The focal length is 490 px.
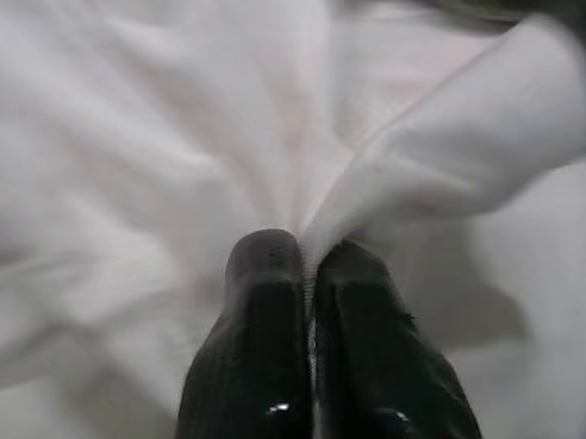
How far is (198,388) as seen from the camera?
0.204 ft

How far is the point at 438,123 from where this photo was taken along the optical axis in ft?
0.258

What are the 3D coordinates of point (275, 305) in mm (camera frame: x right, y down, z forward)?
(-3, 12, 69)

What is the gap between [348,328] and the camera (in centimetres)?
6.6

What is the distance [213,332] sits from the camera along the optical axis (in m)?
0.069

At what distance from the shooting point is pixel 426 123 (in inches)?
3.11

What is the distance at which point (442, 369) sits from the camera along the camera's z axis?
0.064 m

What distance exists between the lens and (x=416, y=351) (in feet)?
0.209

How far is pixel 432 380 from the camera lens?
6.2cm

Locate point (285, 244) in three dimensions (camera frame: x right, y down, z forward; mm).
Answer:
(-1, 4, 81)

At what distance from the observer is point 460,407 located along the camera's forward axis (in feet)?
0.199
